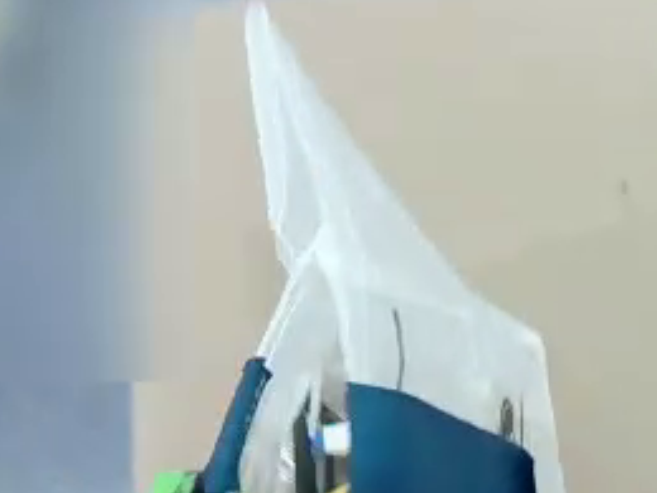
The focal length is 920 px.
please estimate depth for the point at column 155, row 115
64 centimetres
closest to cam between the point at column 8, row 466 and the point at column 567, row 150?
The point at column 567, row 150
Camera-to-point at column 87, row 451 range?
157 centimetres
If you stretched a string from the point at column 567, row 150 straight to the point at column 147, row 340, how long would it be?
30 centimetres
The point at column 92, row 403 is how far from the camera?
159 centimetres
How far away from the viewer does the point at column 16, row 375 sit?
165 centimetres
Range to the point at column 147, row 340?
59 centimetres
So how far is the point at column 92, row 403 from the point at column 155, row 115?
106 centimetres
